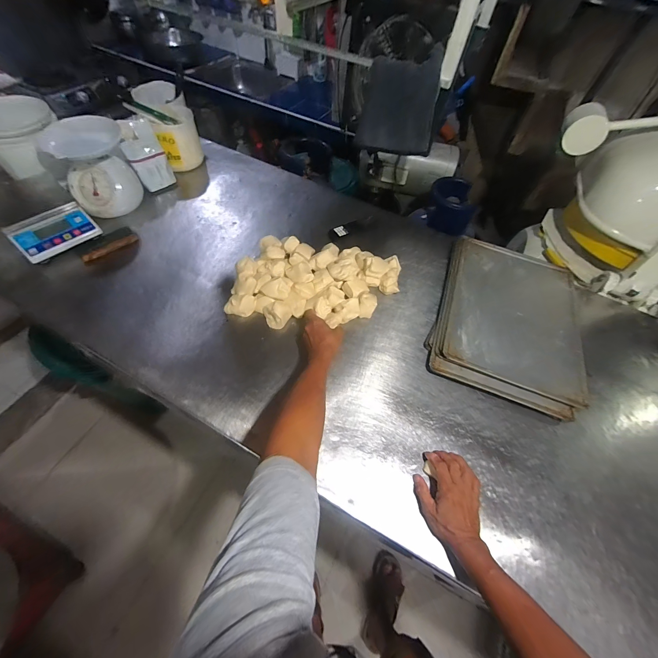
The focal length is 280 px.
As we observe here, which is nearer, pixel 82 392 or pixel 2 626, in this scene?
pixel 2 626

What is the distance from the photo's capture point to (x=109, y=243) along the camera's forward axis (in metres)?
0.775

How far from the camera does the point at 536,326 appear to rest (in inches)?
28.58

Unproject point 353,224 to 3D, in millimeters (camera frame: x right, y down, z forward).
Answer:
(79, -329, 899)

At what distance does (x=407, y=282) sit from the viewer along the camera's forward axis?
0.803m

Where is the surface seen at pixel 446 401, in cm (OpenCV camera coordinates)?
(26.6, 16.3, 64.5)

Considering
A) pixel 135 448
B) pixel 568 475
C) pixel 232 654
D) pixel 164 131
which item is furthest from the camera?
pixel 135 448

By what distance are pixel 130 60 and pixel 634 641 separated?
10.054 ft

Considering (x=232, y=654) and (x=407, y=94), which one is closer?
(x=232, y=654)

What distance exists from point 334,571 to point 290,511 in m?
1.166

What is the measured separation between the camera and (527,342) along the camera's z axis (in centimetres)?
70.5

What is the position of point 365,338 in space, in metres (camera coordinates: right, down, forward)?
(0.090, 0.023, 0.701)

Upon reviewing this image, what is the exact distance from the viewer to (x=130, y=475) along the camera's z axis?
1.266 metres

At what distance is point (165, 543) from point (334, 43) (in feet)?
8.741

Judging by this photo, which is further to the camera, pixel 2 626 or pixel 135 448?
pixel 135 448

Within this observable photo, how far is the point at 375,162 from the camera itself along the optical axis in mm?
1362

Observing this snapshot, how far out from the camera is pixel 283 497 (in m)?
0.268

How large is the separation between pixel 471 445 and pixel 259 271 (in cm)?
63.6

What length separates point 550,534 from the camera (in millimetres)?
519

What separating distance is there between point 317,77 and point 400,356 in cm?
211.7

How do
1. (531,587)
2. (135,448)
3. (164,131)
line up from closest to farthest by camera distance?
1. (531,587)
2. (164,131)
3. (135,448)

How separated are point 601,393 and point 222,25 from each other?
114.11 inches

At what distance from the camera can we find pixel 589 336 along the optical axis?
743mm
